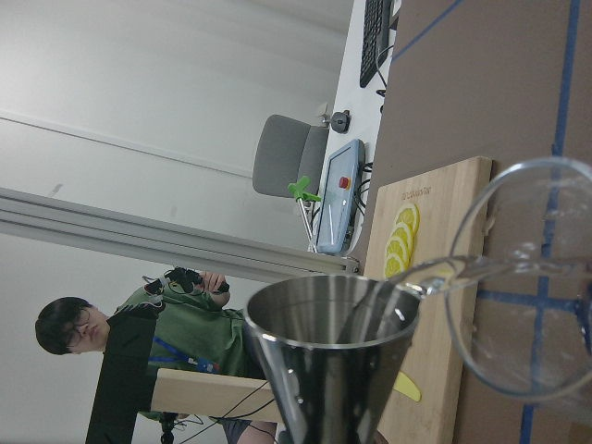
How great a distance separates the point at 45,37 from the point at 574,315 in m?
2.876

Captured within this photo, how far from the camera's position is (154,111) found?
8.314ft

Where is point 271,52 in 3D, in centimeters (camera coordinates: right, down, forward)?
(-15.9, -110.1, 274.9)

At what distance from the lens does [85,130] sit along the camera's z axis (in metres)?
2.424

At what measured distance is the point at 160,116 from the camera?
254.0cm

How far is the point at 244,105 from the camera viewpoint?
2.676m

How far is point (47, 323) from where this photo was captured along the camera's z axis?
1559 mm

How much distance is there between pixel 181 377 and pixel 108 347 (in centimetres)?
21.9

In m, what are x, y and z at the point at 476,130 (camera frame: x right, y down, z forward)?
(0.200, -0.104, 0.476)

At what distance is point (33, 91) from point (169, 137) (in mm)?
762

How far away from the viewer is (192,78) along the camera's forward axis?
2.607 m

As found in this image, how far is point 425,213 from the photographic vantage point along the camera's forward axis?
1.682ft

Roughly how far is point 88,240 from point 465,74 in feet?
1.811

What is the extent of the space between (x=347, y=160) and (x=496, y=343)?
2.606 feet

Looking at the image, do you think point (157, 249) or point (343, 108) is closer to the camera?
point (157, 249)

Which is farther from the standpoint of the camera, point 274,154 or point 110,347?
point 274,154

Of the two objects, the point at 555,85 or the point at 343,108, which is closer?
the point at 555,85

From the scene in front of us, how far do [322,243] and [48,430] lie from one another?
6.611 feet

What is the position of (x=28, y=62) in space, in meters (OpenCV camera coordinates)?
(-1.491, -0.902, 2.379)

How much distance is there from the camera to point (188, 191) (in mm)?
2550

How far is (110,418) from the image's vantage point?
3.834 feet

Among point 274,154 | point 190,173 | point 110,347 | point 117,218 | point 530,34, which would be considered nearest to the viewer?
point 530,34

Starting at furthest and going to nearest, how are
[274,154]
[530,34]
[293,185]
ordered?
[274,154] > [293,185] > [530,34]
